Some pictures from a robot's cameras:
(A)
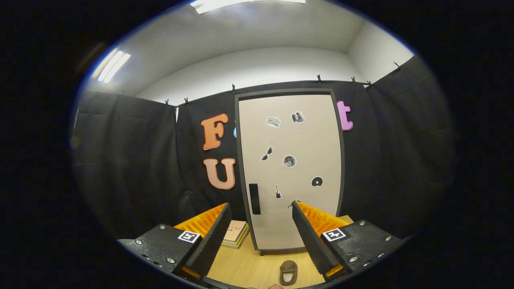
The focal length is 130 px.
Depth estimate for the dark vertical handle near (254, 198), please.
It's roughly 44.1 cm from the lens.

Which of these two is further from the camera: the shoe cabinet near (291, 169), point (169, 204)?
The more distant is point (169, 204).

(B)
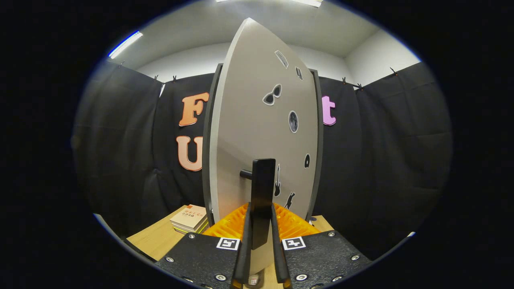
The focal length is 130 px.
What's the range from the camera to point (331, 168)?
Close to 89.6 cm.

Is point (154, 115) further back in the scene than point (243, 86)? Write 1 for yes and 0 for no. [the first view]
0

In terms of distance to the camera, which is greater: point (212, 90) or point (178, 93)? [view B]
The more distant is point (178, 93).

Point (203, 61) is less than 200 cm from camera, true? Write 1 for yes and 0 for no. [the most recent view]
1

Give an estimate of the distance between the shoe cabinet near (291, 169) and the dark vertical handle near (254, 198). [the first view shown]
Around 17.9 cm, point to point.

